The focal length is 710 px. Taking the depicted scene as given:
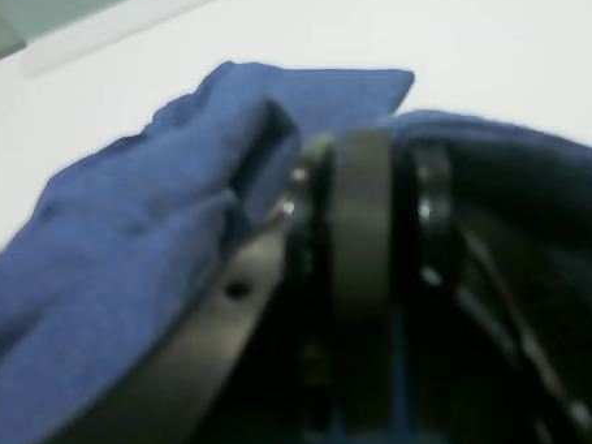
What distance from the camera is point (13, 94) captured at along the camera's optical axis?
0.639 metres

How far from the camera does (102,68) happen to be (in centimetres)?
59.7

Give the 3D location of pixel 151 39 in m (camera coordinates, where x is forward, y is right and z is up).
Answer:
(0.590, -0.109, 0.143)

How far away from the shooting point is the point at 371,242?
9.4 cm

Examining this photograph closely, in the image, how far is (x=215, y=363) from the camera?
2.86 inches

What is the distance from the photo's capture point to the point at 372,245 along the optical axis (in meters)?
0.094

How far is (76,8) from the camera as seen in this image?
25.76 inches

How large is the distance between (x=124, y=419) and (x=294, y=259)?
0.101ft

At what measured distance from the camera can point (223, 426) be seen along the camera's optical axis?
7.0 centimetres

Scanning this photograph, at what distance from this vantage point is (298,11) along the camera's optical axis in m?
0.511

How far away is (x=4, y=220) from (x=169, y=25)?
197 mm

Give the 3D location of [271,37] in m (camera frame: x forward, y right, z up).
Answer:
(0.505, -0.014, 0.128)

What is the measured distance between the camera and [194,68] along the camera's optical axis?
0.528 metres

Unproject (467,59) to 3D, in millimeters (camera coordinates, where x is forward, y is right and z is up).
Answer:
(388, 96, 91)
